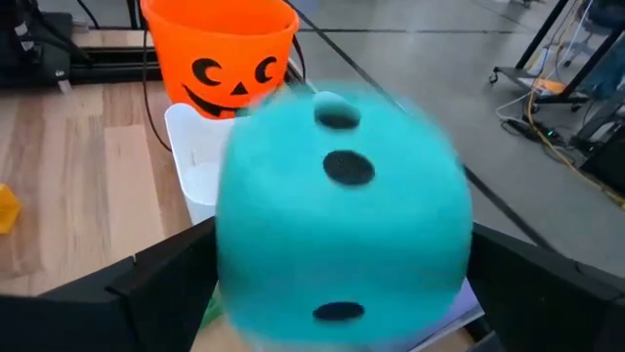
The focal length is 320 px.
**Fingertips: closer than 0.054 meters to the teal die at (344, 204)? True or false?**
True

